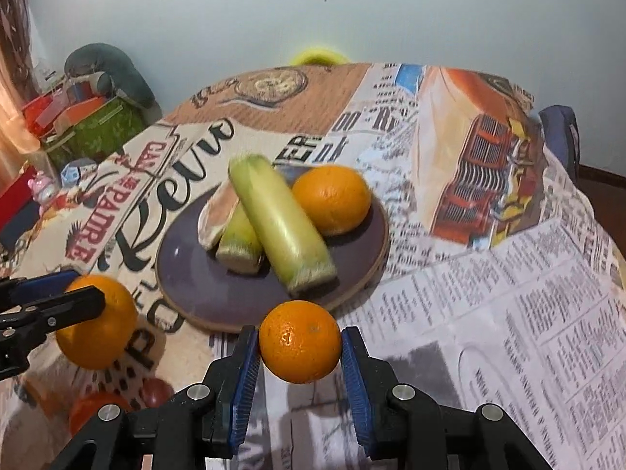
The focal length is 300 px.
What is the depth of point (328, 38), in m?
0.959
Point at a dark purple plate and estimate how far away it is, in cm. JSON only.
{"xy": [218, 300], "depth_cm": 21.3}
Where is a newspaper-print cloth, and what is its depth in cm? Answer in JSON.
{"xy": [498, 297], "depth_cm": 17.4}
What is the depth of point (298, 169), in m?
0.295
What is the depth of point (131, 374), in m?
0.189
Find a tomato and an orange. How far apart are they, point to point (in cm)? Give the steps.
Tomato: at (86, 407), depth ≈ 13.6 cm
Orange: at (299, 332), depth ≈ 10.4 cm
Offset in the image plane ≈ 14.6 cm
Depth offset = 13.6 − 10.4 = 3.2 cm
Distance = √(offset in the image plane² + depth offset²) = √(14.6² + 3.2²) = 14.9 cm
